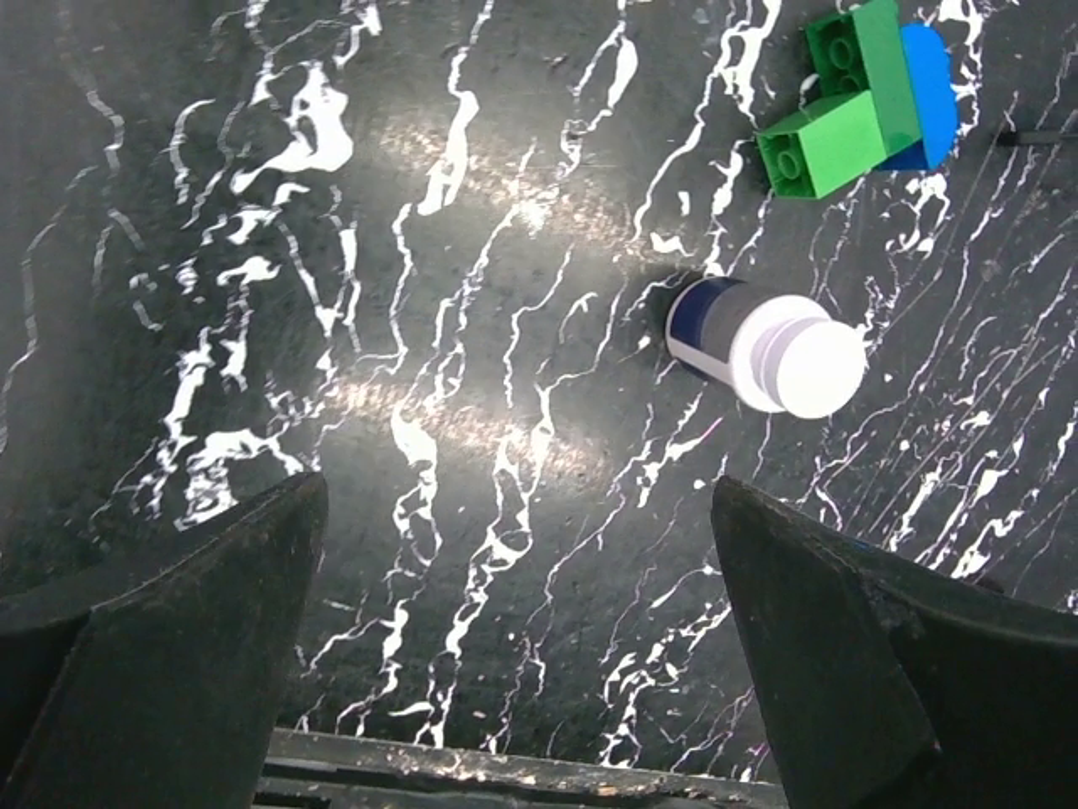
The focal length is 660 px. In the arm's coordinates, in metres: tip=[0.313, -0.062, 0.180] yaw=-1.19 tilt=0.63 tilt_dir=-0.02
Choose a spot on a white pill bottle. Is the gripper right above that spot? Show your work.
White pill bottle: pixel (772, 344)
Going straight down, the gripper lands at: (423, 344)
Gap right in the picture ≈ 0.124 m
Gap up in the picture ≈ 0.011 m
Picture right, in the arm's axes = (cos(yaw), sin(yaw)) = (cos(-1.19), sin(-1.19)) = (0.372, -0.928)
Picture up, in the arm's axes = (-sin(yaw), cos(yaw)) = (0.928, 0.372)
Move = gap right × picture right + gap up × picture up = 0.124 × (0.372, -0.928) + 0.011 × (0.928, 0.372) = (0.056, -0.111) m
Target = tip + move = (0.313, -0.062) + (0.056, -0.111) = (0.369, -0.173) m
Length of the move = √(0.056² + (-0.111)²) = 0.124 m
Lined up (within 0.02 m)? 0.124 ≥ 0.02, so no
